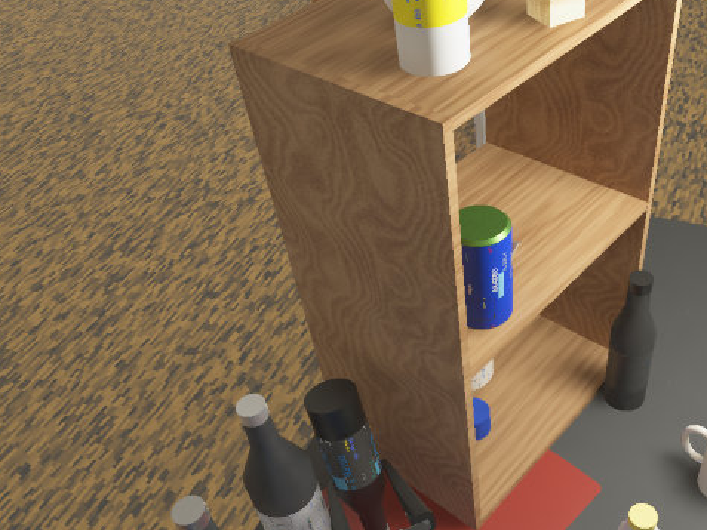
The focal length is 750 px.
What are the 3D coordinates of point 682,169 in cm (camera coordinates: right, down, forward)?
(120.3, -35.4, 268.5)

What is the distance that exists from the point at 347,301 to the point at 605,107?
15.29 inches

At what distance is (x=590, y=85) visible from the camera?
2.933 ft

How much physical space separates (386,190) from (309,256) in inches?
8.02

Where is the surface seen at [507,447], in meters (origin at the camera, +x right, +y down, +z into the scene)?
(0.213, 0.253, 1.015)

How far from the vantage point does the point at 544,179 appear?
98.9cm

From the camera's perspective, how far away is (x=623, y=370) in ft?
3.252

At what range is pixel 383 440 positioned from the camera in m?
0.990

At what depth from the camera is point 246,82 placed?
0.737m

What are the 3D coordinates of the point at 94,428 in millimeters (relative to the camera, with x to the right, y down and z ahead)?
(-720, 460, 2174)

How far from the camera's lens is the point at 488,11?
2.323 feet

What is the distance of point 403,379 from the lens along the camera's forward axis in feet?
2.775

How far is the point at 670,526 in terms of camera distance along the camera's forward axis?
2.936ft

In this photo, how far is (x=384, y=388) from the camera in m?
0.896
